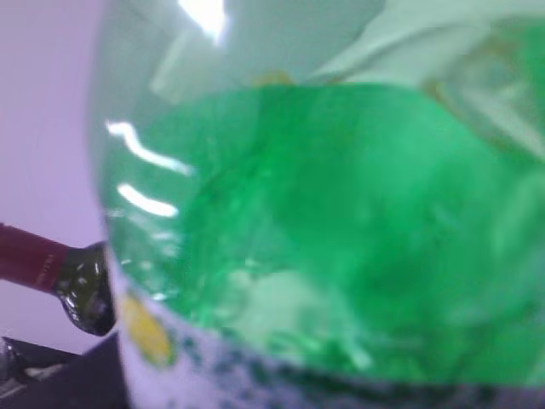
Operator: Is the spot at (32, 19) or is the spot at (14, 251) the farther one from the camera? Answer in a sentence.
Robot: It would be the spot at (32, 19).
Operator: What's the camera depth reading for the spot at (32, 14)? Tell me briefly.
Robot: Around 0.354 m.
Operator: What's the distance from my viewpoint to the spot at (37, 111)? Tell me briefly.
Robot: About 0.388 m.
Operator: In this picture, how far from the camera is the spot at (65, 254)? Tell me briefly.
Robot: About 0.262 m from the camera.
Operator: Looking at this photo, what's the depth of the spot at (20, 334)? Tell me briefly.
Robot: Roughly 0.503 m from the viewpoint.
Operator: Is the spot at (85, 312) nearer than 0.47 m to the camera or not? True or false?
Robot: true
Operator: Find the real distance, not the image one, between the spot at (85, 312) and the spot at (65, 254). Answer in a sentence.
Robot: It comes to 0.038 m.
